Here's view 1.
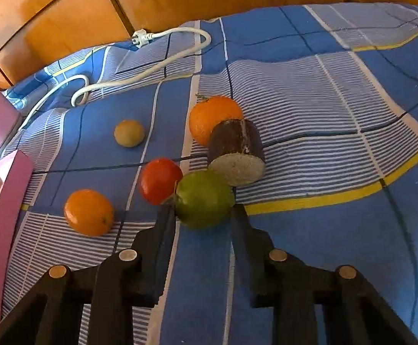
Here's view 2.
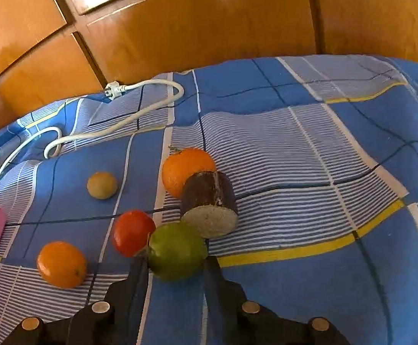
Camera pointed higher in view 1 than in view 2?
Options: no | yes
no
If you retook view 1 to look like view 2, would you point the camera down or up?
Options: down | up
up
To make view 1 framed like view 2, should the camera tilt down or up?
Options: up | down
up
